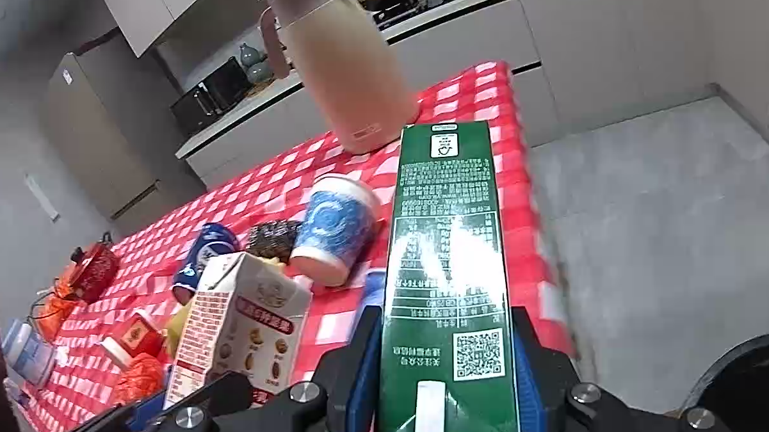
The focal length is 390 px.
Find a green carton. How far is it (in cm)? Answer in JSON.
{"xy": [446, 402], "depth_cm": 9.1}
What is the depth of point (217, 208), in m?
0.677
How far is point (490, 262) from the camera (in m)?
0.115
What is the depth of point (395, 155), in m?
0.492
